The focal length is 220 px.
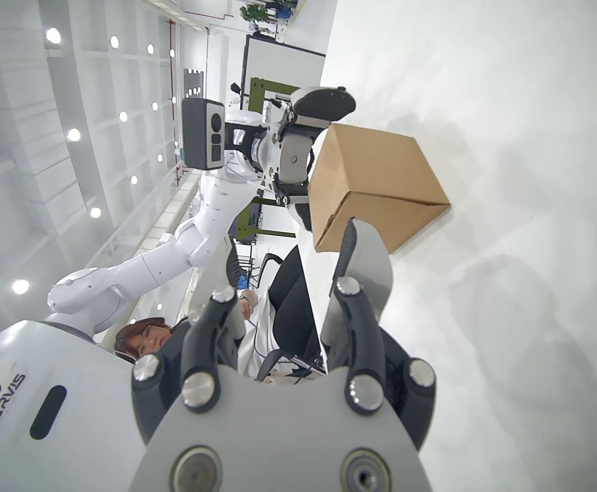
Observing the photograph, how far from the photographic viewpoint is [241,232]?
1.054 meters

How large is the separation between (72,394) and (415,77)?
1.926 feet

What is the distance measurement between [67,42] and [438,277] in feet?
18.952

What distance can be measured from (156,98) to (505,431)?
7.229 m

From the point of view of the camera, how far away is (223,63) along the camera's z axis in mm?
5105

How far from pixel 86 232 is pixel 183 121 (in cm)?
559.7

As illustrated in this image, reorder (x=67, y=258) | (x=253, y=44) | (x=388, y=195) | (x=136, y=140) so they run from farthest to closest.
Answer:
(x=136, y=140)
(x=67, y=258)
(x=253, y=44)
(x=388, y=195)

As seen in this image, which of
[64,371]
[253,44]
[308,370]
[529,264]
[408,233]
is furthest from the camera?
[253,44]

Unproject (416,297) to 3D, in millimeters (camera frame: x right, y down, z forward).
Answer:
(102, 55, 181)

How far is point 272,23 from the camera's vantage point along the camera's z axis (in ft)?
14.088

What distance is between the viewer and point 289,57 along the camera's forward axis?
4.143 feet

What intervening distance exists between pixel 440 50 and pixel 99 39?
19.913 ft

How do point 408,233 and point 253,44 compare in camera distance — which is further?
point 253,44

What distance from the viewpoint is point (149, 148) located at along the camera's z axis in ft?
17.906

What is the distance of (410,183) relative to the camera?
16.1 cm

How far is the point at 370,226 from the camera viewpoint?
10.3 centimetres

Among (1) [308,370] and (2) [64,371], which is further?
(1) [308,370]

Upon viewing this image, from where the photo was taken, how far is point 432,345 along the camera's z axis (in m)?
0.159

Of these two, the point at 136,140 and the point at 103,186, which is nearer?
the point at 103,186

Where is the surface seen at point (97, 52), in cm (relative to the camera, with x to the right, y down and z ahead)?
(-358.4, -326.9, 362.6)

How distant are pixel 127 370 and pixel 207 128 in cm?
43.7

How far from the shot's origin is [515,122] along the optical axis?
113 mm

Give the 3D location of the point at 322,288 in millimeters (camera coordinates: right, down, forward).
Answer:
(52, 104, 414)
